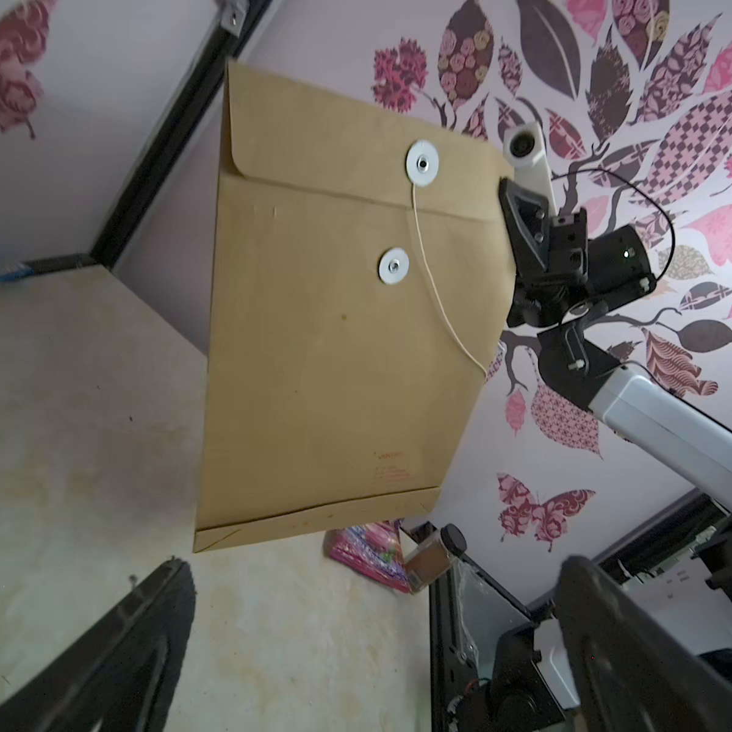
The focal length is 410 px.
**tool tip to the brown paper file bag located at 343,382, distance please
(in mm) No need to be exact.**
Distance is 197 mm.

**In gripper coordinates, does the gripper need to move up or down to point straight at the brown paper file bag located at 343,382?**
It's down.

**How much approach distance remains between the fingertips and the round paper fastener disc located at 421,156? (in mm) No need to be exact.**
That'd be 217 mm.

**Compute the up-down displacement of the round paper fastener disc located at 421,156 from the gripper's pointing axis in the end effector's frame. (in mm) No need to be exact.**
That's 75 mm up, gripper frame.

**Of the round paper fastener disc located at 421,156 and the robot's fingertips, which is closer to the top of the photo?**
The round paper fastener disc located at 421,156 is closer to the top edge than the robot's fingertips.

